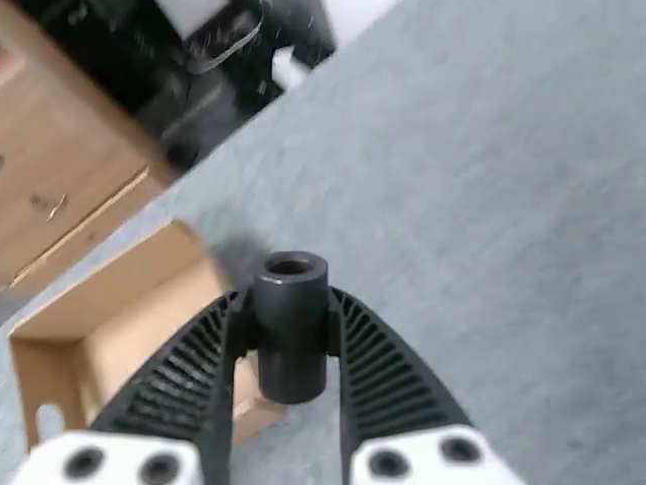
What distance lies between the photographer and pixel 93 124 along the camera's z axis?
1014mm

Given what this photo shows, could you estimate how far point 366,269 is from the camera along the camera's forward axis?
1.304ft

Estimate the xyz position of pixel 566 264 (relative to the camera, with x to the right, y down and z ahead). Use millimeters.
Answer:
(180, 17, 346)

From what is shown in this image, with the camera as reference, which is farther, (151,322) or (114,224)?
(114,224)

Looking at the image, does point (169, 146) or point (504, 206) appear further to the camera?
point (169, 146)

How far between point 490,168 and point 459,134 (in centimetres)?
4.4

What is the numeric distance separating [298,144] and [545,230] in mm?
248

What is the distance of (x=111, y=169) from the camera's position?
1.102m

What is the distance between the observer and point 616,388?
30.7cm

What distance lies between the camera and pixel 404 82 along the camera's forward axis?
1.509ft

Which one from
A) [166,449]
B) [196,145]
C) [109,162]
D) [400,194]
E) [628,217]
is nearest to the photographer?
[166,449]

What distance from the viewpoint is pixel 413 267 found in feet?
1.260

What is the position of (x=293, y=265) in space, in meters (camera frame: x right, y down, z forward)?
(-0.009, 0.007, 0.135)

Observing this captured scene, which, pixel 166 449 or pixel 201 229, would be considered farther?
pixel 201 229

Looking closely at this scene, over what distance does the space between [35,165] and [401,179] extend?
35.79 inches

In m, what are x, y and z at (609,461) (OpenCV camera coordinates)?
(0.180, 0.137, 0.293)

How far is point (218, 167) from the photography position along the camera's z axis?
19.92 inches

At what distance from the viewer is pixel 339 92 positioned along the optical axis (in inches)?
19.11

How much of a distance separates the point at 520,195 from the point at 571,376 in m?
0.142

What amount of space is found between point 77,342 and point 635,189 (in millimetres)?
502

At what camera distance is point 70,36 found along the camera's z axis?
1223 millimetres

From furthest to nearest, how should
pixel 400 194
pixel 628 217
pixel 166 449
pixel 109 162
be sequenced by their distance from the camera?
pixel 109 162 → pixel 400 194 → pixel 628 217 → pixel 166 449

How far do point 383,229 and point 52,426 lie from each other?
364mm
